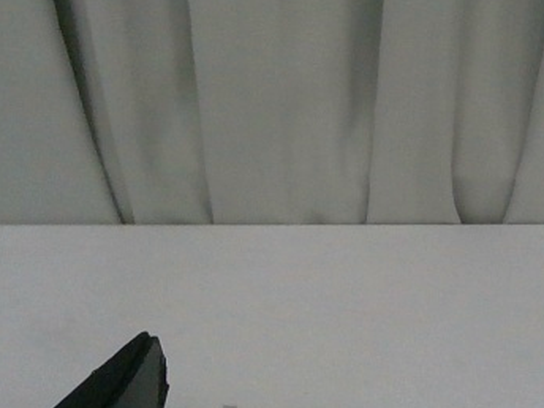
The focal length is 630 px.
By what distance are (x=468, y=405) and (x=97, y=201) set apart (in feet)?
1.242

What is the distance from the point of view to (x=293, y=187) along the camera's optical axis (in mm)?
575

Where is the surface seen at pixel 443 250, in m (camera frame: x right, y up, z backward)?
(0.154, -0.042, -0.554)

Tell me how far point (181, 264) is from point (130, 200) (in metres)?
0.085

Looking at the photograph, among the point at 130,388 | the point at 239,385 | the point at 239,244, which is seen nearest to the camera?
the point at 130,388

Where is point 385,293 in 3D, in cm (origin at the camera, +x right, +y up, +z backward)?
(9.3, -7.4, -51.3)

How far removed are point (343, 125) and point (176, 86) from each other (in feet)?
0.465

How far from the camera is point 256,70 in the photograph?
1.604 feet

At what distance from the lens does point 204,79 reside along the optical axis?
496 mm

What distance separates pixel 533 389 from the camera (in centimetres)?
41.5

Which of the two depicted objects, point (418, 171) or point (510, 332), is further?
point (418, 171)

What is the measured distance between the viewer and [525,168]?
0.527 meters

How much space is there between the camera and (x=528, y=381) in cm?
42.0

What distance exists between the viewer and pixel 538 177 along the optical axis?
53.3cm

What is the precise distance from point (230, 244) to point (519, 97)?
11.20 inches

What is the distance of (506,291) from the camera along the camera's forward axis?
1.652 feet

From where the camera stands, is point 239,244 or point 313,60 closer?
point 313,60

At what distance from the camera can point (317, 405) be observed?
41.8 cm

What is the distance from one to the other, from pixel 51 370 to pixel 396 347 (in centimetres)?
24.9

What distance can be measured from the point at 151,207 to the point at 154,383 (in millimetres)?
515

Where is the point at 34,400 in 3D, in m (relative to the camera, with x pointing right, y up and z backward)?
(-0.160, -0.133, -0.445)

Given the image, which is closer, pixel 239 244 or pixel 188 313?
pixel 188 313

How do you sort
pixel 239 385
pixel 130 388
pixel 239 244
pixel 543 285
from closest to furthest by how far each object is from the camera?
pixel 130 388 → pixel 239 385 → pixel 543 285 → pixel 239 244
